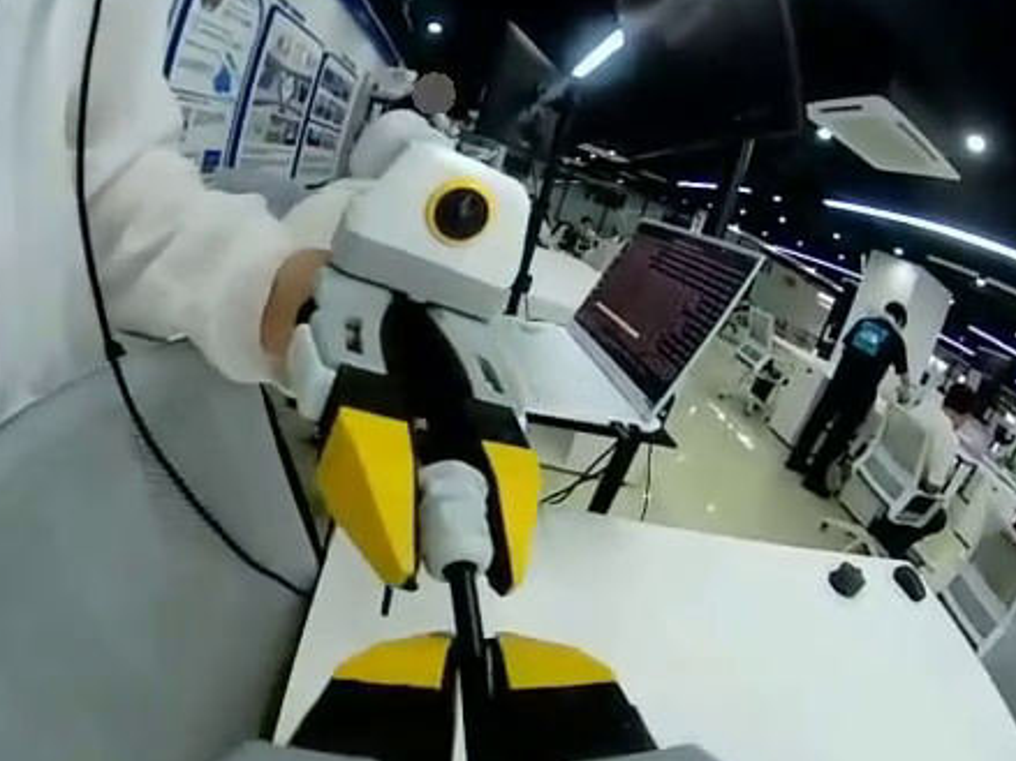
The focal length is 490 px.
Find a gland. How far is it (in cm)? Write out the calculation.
Location: (454, 516)
Endpoints: (420, 521), (487, 521)
Size in the image = 487 - 420 = 67 px
Real size ≈ 1.7 cm
Depth = focal length × real size / size in the image = 490 × 1.7 / 67 = 12.4 cm
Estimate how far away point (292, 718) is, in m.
0.284
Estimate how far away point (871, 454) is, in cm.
212.6
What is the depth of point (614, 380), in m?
0.646
